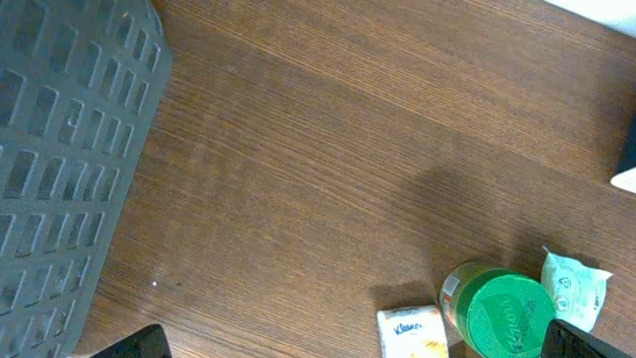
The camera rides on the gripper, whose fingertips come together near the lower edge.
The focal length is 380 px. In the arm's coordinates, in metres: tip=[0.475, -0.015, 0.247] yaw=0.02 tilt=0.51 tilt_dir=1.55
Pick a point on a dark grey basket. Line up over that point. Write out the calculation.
Dark grey basket: at (80, 56)
Going straight down, the gripper lands at: (350, 262)
Error right in the picture ≈ -0.166 m
Error up in the picture ≈ 0.131 m
Picture right, in the arm's axes = (cos(yaw), sin(yaw)) = (cos(0.02), sin(0.02)) = (1.000, 0.020)
Picture up, in the arm's axes = (-sin(yaw), cos(yaw)) = (-0.020, 1.000)
Move = error right × picture right + error up × picture up = -0.166 × (1.000, 0.020) + 0.131 × (-0.020, 1.000) = (-0.169, 0.128) m
Goal = tip + move = (0.475, -0.015) + (-0.169, 0.128) = (0.306, 0.113) m
Length of the move = √((-0.169)² + 0.128²) = 0.212 m
Lined up before the move (within 0.02 m)? 0.212 ≥ 0.02, so no
